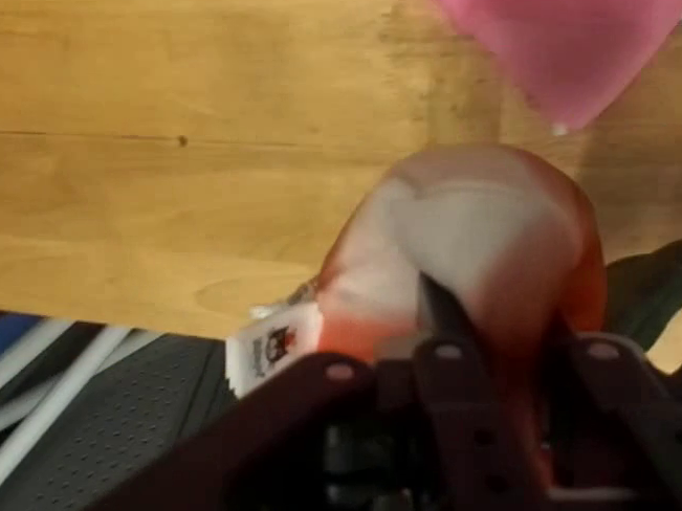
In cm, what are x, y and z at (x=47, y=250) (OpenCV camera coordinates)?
(-19.3, -0.3, 50.7)

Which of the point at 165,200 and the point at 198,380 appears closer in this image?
the point at 165,200

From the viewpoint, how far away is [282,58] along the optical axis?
364mm

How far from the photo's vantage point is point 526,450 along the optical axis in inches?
3.73

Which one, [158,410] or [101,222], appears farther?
[158,410]

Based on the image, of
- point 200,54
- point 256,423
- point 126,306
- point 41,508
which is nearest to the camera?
point 256,423

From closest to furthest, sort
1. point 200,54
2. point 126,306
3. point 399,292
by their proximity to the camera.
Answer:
1. point 399,292
2. point 200,54
3. point 126,306

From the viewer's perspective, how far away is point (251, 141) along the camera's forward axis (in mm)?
401

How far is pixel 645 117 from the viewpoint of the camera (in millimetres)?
328

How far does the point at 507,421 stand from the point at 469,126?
0.270 meters

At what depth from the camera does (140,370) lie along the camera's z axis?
1199 millimetres

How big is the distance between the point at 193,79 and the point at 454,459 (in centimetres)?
32.7

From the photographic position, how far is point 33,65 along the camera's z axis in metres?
0.414

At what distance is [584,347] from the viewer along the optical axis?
132 mm

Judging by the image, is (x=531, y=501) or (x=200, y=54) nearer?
(x=531, y=501)

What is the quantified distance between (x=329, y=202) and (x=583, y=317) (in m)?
0.266

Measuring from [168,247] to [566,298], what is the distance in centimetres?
35.4

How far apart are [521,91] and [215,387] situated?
85.5cm

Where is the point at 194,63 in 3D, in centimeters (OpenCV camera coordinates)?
(-7.4, -9.6, 38.1)

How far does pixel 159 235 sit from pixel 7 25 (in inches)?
5.65

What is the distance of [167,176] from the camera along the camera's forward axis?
43.4 centimetres

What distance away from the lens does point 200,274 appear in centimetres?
47.7

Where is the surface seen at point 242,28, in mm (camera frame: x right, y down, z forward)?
(-47, -108, 360)
